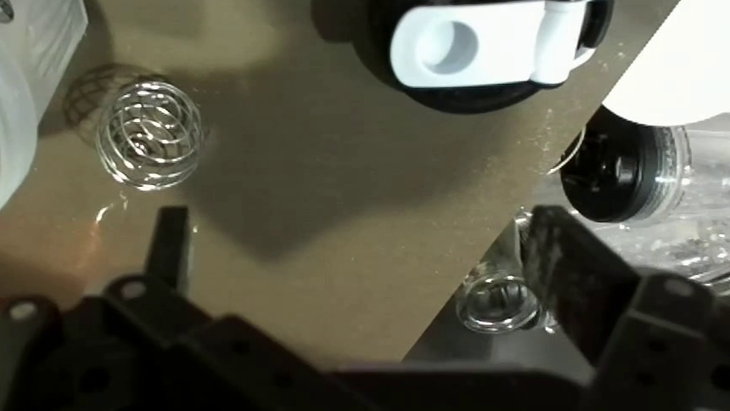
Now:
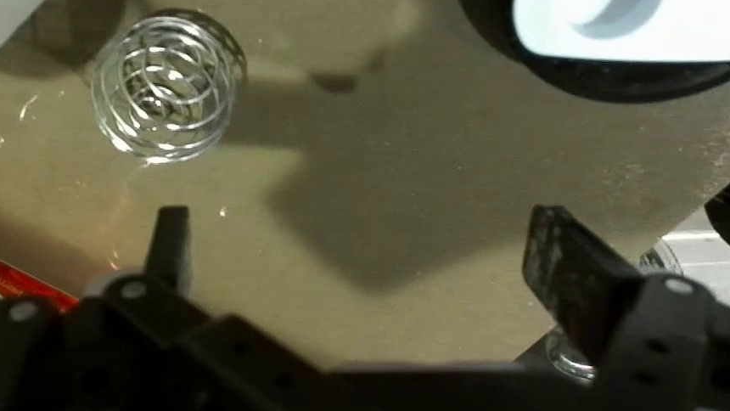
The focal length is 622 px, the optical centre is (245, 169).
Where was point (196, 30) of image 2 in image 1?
[172, 89]
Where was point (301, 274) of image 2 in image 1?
[262, 273]
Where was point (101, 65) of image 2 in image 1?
[94, 122]
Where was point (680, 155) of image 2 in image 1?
[520, 147]
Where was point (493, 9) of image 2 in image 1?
[379, 58]
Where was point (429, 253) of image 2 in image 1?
[358, 242]
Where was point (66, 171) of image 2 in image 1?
[63, 210]
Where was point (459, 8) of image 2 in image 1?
[357, 58]
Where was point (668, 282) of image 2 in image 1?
on the gripper
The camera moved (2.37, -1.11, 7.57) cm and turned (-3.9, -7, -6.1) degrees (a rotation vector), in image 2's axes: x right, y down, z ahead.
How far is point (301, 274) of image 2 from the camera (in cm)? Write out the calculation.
In image 1: (262, 273)
Lens distortion: small
Without the rotation = (262, 273) rotated by (3.9, 7, 6.1) degrees = (329, 236)
Disparity in y = 236 - 274 = -38 px
Pixels from centre = 236 - 169 = 67 px
Depth = (focal length * move down - pixels from centre * move ahead) / disparity = (622 * (-1.11) - 67 * 7.57) / (-38) = (-690.42 - 507.19) / (-38) = -1197.61 / (-38) = 31.5 cm
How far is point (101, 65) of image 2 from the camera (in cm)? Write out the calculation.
In image 1: (94, 122)
Lens distortion: small
Without the rotation = (94, 122) rotated by (3.9, 7, 6.1) degrees = (179, 69)
Disparity in x = 179 - 101 = 78 px
Pixels from centre = 179 - 245 = -66 px
Depth = (focal length * move right - pixels from centre * move ahead) / disparity = (622 * 2.37 - (-66) * 7.57) / 78 = (1474.14 - (-499.62)) / 78 = 1973.76 / 78 = 25.3 cm
